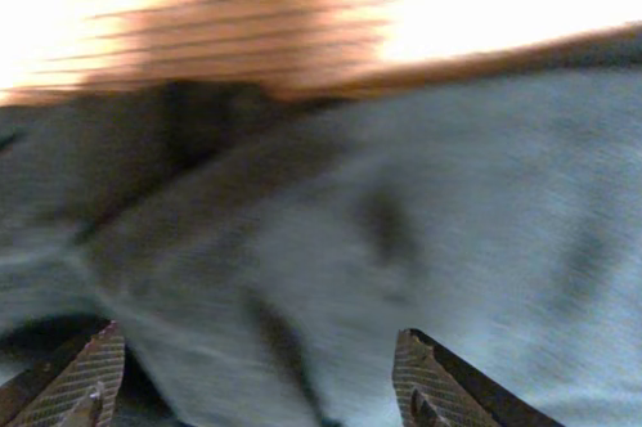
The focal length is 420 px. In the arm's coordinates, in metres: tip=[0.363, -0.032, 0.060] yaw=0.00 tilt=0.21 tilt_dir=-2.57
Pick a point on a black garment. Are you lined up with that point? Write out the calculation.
Black garment: at (447, 210)
Going straight down, the gripper lands at: (282, 237)
Gap right in the image ≈ 0.049 m
Gap up in the image ≈ 0.008 m
Image right, in the arm's axes = (cos(yaw), sin(yaw)) = (cos(0.00), sin(0.00)) = (1.000, 0.000)
Image up, in the arm's axes = (-sin(yaw), cos(yaw)) = (0.000, 1.000)
Move = gap right × image right + gap up × image up = 0.049 × (1.000, 0.000) + 0.008 × (0.000, 1.000) = (0.049, 0.008) m
New position = tip + move = (0.363, -0.032) + (0.049, 0.008) = (0.412, -0.024) m
Length of the move = √(0.049² + 0.008²) = 0.050 m
Lined up (within 0.02 m)? 0.050 ≥ 0.02, so no
